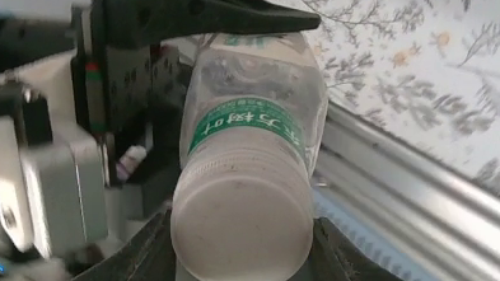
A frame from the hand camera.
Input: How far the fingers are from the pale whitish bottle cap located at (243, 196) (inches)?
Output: 0.7
